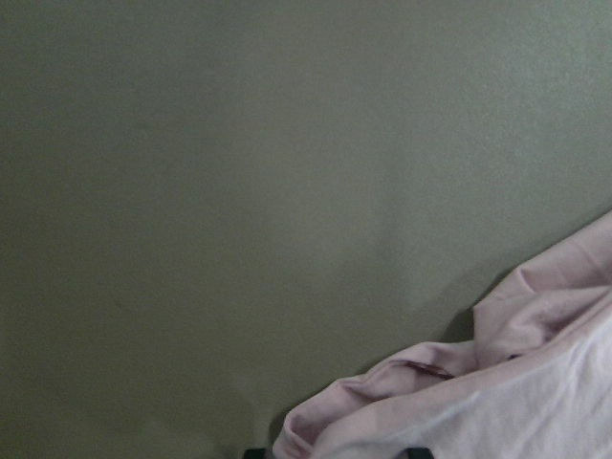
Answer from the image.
A string stretched from the point at (503,211) to the point at (447,261) would measure 1.2 inches.
The z-distance from the camera to the point at (75,244) is 6.3 inches.
The point at (503,211) is farther from the camera than the point at (336,433) by 1.1 inches.
Relative to the camera, the point at (98,401) sits at a depth of 6.2 inches.
Measured point to point, the point at (98,401) and the point at (336,433) are 3.3 inches apart.
Measured from the camera, the point at (310,62) is 6.8 inches away.
Seen from the camera, the point at (458,434) lies at a depth of 6.0 inches.
The z-distance from the camera to the point at (447,261) is 6.8 inches.
